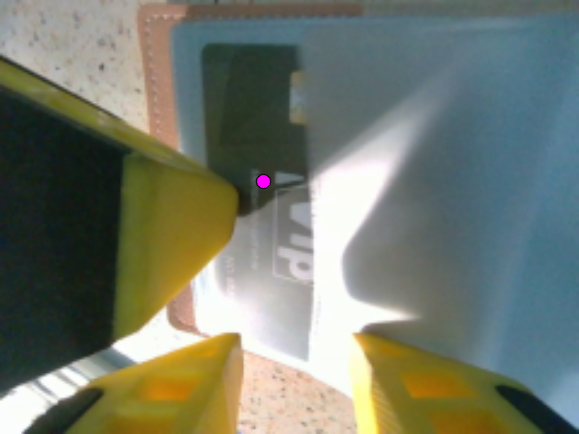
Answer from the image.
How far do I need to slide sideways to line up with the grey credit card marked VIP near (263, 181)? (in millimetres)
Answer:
left by 9 millimetres
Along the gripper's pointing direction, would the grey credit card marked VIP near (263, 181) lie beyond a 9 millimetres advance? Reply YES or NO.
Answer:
YES
